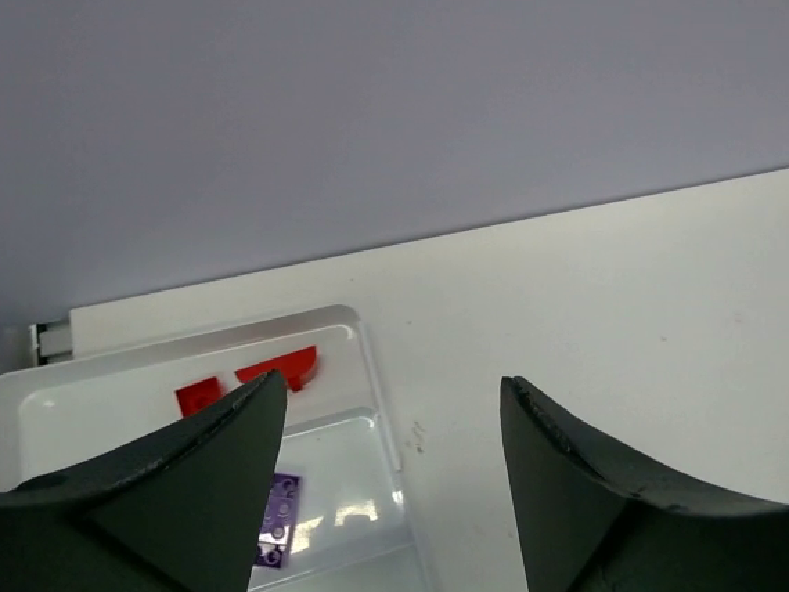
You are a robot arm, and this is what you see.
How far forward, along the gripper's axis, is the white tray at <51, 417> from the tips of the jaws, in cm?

11.6 cm

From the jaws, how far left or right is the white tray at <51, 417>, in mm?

left 267 mm

